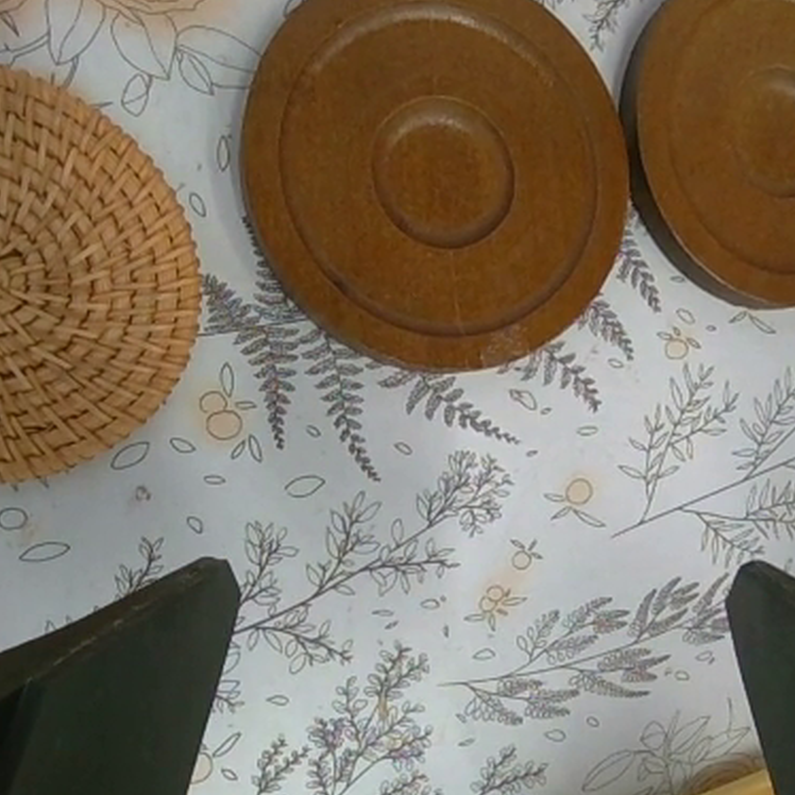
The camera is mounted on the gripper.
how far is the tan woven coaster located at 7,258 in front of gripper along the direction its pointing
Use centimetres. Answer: 8.2 cm
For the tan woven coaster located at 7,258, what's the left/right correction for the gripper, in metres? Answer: 0.113 m to the left
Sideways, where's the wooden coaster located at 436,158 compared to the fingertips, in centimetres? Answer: 1.4 cm to the left
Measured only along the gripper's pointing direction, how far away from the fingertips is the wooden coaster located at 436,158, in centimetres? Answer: 13.1 cm
